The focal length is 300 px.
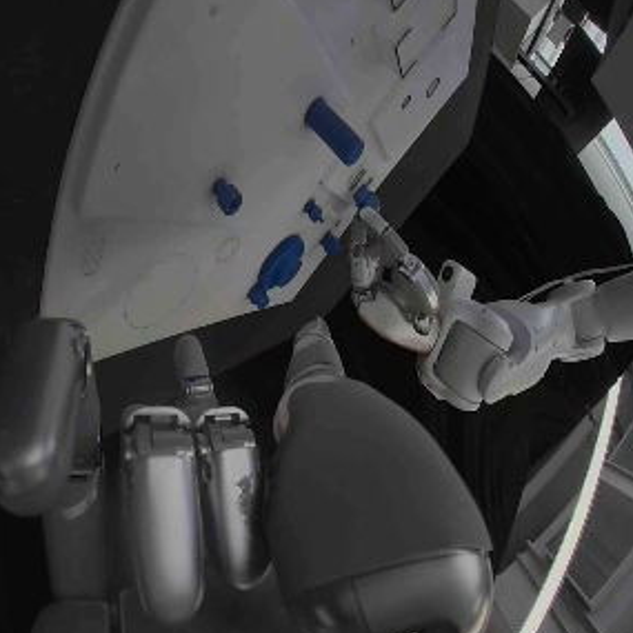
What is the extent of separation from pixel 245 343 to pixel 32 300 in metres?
0.36

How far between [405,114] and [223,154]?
0.760ft

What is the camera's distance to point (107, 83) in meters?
0.08

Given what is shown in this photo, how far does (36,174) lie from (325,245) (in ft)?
1.12

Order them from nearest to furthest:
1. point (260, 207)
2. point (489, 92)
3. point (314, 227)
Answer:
1. point (260, 207)
2. point (314, 227)
3. point (489, 92)

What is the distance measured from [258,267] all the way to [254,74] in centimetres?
19.5

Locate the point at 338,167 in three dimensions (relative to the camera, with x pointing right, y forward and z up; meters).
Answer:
(0.023, 0.273, 0.112)

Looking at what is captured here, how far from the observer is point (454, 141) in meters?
0.57

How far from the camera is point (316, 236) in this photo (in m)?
0.38

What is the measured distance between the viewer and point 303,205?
0.29 metres

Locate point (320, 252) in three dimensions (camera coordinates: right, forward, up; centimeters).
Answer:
(0.7, 43.3, 7.5)

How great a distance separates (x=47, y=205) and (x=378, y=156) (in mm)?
324

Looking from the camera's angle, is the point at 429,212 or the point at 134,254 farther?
the point at 429,212

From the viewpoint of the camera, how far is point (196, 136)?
0.12m

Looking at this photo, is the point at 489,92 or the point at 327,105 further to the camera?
the point at 489,92

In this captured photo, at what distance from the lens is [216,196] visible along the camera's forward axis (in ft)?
0.54

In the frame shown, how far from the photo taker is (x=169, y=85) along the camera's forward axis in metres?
0.10

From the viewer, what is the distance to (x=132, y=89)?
0.278 feet

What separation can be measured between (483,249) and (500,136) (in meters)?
0.49

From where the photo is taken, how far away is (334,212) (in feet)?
1.18

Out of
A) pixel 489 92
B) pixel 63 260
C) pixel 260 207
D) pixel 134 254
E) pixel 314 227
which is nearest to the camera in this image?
pixel 63 260

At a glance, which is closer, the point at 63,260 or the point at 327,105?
the point at 63,260

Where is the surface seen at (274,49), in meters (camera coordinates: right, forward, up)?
(-0.016, 0.122, 0.102)
